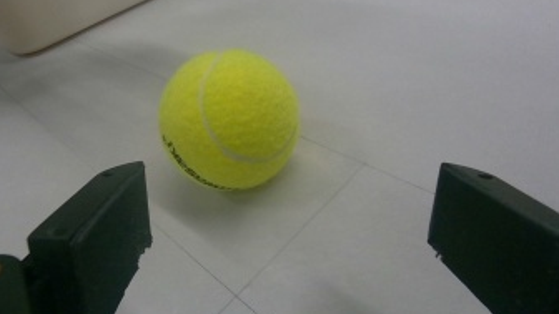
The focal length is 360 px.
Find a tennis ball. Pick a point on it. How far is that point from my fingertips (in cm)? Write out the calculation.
Where the fingertips would meet: at (284, 185), depth ≈ 11.2 cm
Tennis ball: at (228, 112), depth ≈ 14.0 cm
Forward = object depth - fingertip depth = 14.0 - 11.2 = 2.8 cm
Right of the fingertips ≈ -1.9 cm
Down from the fingertips ≈ -2.7 cm
Total distance = sqrt(forward^2 + right^2 + down^2) = sqrt(2.8^2 + (-1.9)^2 + (-2.7)^2) = 4.3 cm
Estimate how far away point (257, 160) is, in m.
0.152
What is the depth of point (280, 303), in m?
0.139
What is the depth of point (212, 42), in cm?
33.0
